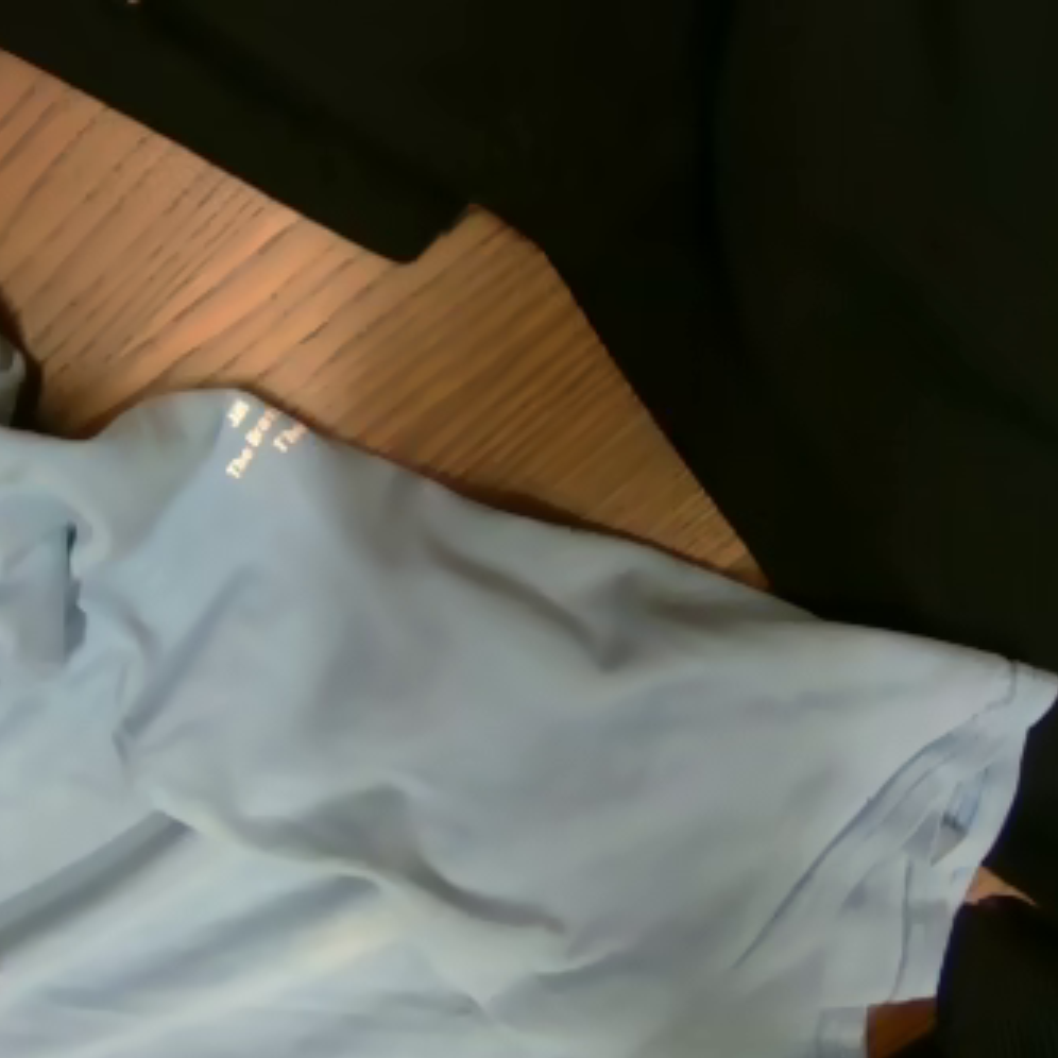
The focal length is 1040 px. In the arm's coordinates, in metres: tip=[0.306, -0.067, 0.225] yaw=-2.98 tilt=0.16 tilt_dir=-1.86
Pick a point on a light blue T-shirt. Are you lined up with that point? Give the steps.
Light blue T-shirt: at (457, 839)
Going straight down, the gripper lands at: (411, 469)
Gap right in the picture ~ 0.015 m
Gap up in the picture ~ -0.127 m
Picture right, in the arm's axes = (cos(yaw), sin(yaw)) = (cos(-2.98), sin(-2.98)) = (-0.987, -0.161)
Picture up, in the arm's axes = (-sin(yaw), cos(yaw)) = (0.161, -0.987)
Move = gap right * picture right + gap up * picture up = 0.015 * (-0.987, -0.161) + (-0.127) * (0.161, -0.987) = (-0.035, 0.123) m
New position = tip + move = (0.306, -0.067) + (-0.035, 0.123) = (0.271, 0.056) m
Distance to move = sqrt((-0.035)**2 + 0.123**2) = 0.128 m
Lined up (within 0.02 m)? 0.128 >= 0.02, so no
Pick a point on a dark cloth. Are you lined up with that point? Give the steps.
Dark cloth: at (1024, 266)
Going straight down, the gripper lands at: (411, 469)
Gap right in the picture ~ 0.181 m
Gap up in the picture ~ 0.062 m
Picture right, in the arm's axes = (cos(yaw), sin(yaw)) = (cos(-2.98), sin(-2.98)) = (-0.987, -0.161)
Picture up, in the arm's axes = (-sin(yaw), cos(yaw)) = (0.161, -0.987)
Move = gap right * picture right + gap up * picture up = 0.181 * (-0.987, -0.161) + 0.062 * (0.161, -0.987) = (-0.169, -0.090) m
New position = tip + move = (0.306, -0.067) + (-0.169, -0.090) = (0.137, -0.157) m
Distance to move = sqrt((-0.169)**2 + (-0.090)**2) = 0.191 m
Lined up (within 0.02 m)? 0.191 >= 0.02, so no
